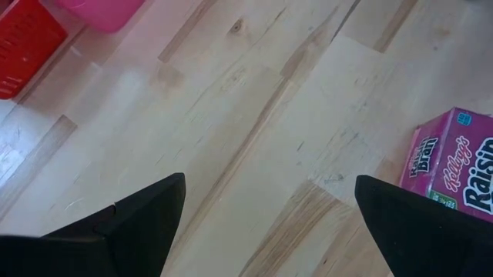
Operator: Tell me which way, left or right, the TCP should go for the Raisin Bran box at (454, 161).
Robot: It's right for the Raisin Bran box at (454, 161).
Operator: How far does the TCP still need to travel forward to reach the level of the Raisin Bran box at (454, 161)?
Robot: 0.044m from the fingertips.
